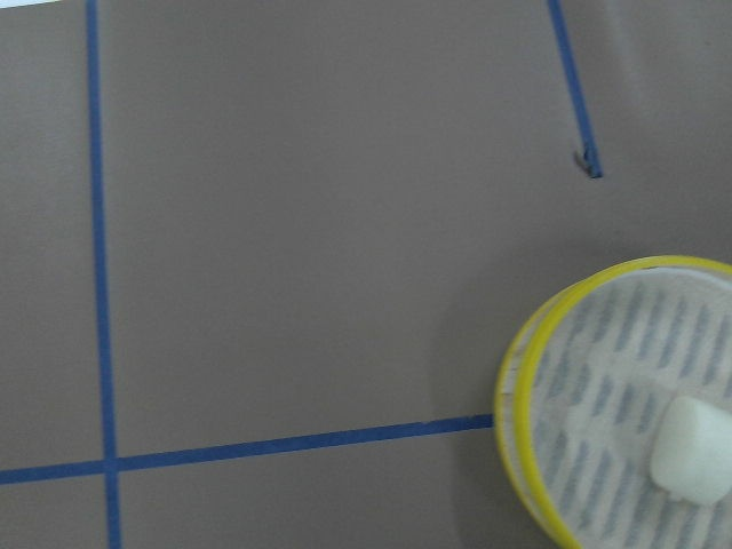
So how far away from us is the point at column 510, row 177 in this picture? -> 42.4 centimetres.
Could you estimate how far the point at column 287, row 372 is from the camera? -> 40.5 centimetres.
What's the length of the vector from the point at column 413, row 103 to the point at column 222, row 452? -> 31.4 centimetres.
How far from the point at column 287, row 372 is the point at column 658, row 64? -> 39.0 centimetres.
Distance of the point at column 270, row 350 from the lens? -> 40.9 centimetres.
